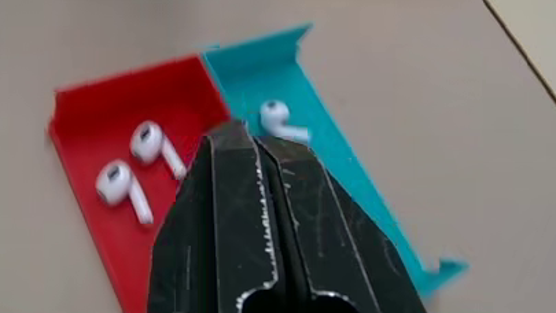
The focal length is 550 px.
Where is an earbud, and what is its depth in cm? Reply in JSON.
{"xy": [117, 186], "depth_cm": 24.1}
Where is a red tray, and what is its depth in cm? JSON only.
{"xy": [175, 94], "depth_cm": 27.8}
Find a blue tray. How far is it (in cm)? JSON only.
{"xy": [254, 72], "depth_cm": 30.7}
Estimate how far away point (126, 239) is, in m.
0.241
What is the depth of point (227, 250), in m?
0.061
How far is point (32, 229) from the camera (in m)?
0.235
